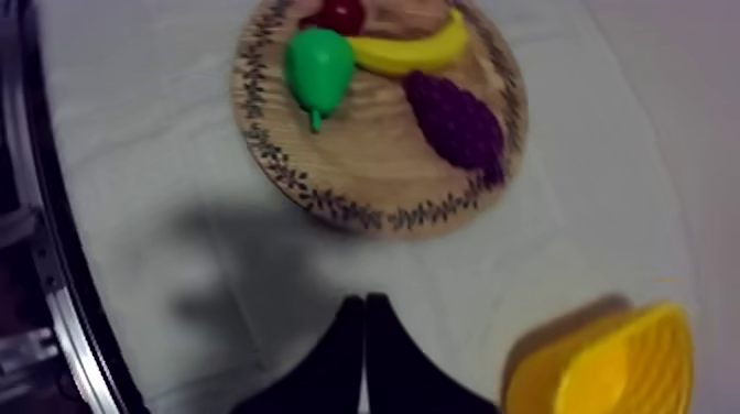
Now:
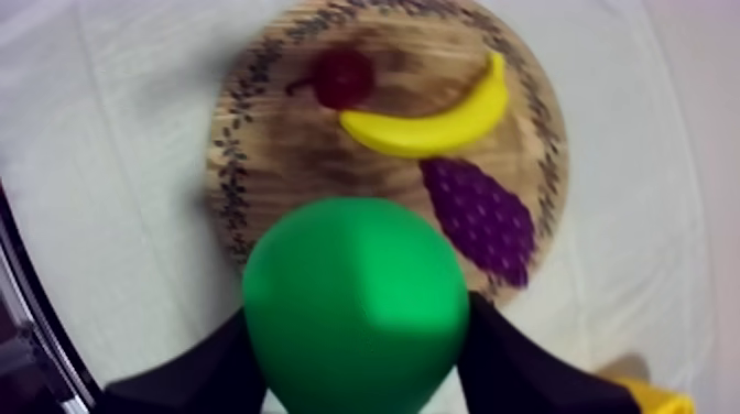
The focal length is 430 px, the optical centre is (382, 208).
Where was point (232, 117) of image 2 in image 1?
[256, 39]
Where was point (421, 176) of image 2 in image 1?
[404, 94]
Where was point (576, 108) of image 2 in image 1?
[527, 59]
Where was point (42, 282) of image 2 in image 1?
[62, 169]
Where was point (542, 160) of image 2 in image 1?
[503, 90]
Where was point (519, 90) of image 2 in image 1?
[478, 39]
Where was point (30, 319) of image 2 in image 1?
[39, 208]
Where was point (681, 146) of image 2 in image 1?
[626, 101]
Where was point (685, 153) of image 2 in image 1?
[631, 107]
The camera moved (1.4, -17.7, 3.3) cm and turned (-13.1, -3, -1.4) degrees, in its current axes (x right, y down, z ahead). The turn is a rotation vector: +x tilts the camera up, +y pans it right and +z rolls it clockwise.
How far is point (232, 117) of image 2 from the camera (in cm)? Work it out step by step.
In image 1: (256, 39)
Lens distortion: too large to triangulate
Depth ≈ 29.8 cm
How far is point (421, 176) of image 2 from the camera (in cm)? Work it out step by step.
In image 1: (404, 94)
Lens distortion: small
Corrected for the turn = (404, 94) rotated by (13.1, 3, 1.4) degrees = (434, -20)
Shift in y = -20 − 176 = -196 px
Pixels from centre = -20 − 208 = -228 px
Depth = (focal length × move down − pixels from centre × move ahead) / shift = (430 × (-17.7) − (-228) × 3.3) / (-196) = (-7611 − (-752.4)) / (-196) = -6858.6 / (-196) = 35.0 cm
